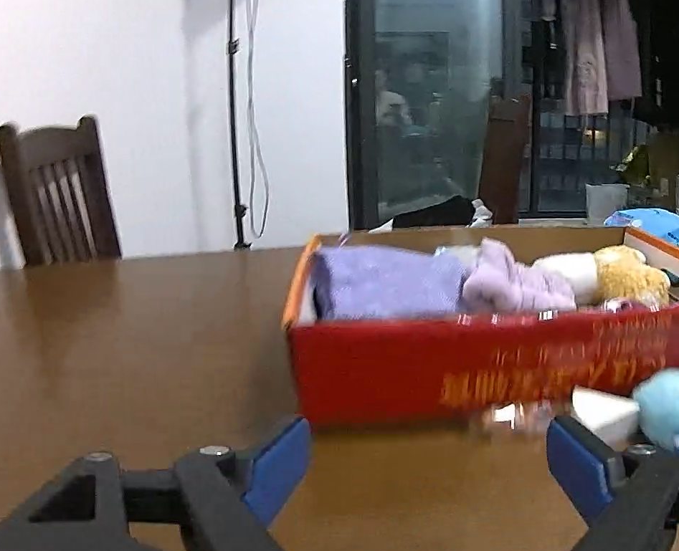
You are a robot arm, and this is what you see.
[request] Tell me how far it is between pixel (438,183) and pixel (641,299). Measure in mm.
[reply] About 1796 millimeters.
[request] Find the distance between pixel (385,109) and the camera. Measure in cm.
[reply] About 200.5 centimeters.
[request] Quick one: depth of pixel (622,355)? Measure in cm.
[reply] About 29.3 centimeters.
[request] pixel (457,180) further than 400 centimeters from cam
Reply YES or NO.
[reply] NO.
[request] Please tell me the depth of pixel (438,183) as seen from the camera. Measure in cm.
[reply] About 212.7 centimeters.
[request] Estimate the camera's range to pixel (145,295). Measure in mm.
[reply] About 582 millimeters.
